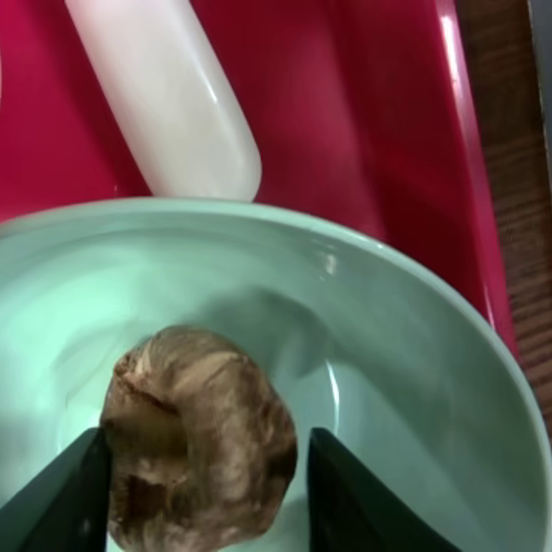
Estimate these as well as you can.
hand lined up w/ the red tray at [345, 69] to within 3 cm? no
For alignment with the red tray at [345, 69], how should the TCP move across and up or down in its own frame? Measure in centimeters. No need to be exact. right: 3 cm, then up: 7 cm
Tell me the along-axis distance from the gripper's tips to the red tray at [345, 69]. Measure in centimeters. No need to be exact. 4 cm
